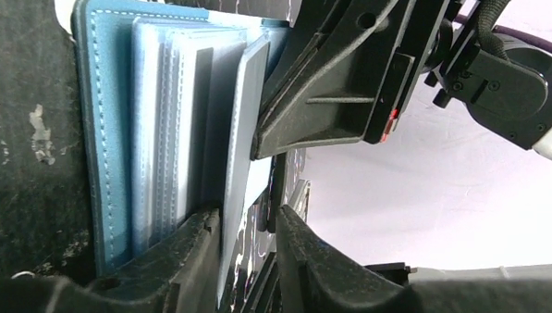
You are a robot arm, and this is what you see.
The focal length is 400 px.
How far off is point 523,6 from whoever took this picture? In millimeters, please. ~563 millimeters
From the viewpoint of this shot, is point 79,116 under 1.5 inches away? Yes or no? No
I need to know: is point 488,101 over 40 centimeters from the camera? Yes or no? No
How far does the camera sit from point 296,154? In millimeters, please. ~529 millimeters
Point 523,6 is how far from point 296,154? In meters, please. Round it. ~0.37 meters
